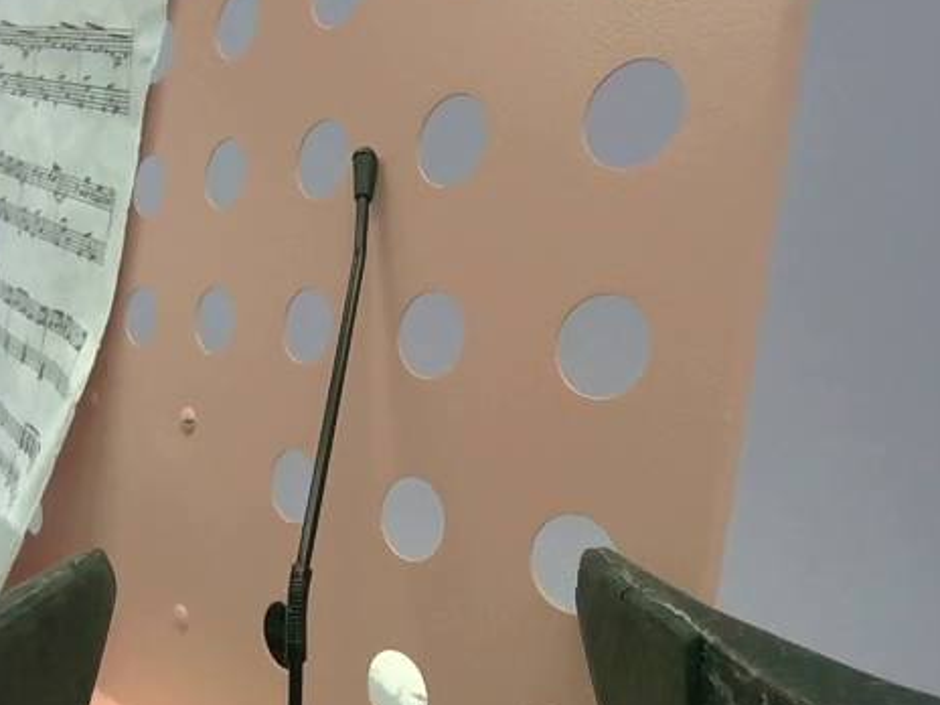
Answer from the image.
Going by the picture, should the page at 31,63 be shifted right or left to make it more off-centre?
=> left
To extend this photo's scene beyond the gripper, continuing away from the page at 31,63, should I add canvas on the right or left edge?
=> right
